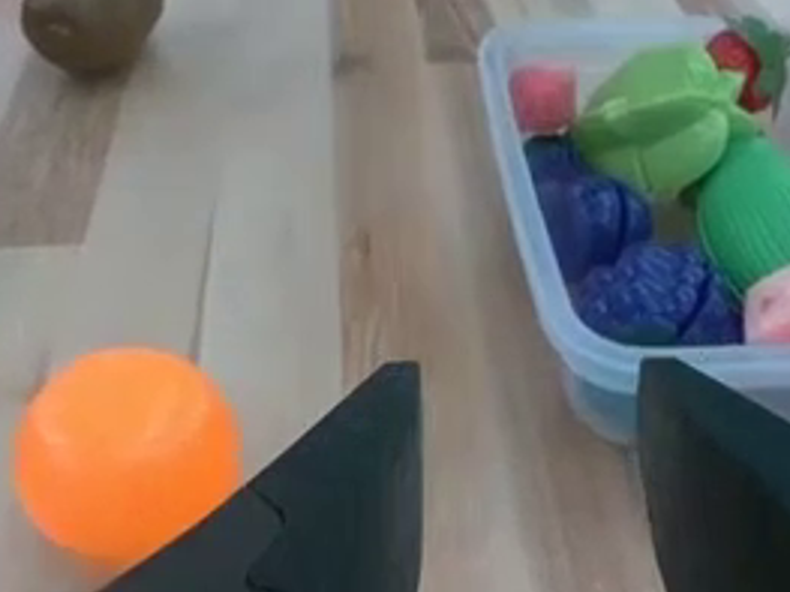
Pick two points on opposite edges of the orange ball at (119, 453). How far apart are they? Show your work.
Physical span ≈ 5.0 cm
Edges: (28, 515), (218, 388)
Apparent span = √((218 − 28)² + (515 − 388)²) = 229 px
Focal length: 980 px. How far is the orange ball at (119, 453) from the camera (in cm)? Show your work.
Distance = focal length × physical span ÷ apparent span = 980 × 5.0 ÷ 229 = 21.4 cm
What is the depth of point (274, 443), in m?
0.272
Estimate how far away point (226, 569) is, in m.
0.062
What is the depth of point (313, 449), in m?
0.082
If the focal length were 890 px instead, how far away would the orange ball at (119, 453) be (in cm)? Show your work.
Distance = focal length × physical span ÷ apparent span = 890 × 5.0 ÷ 229 = 19.4 cm
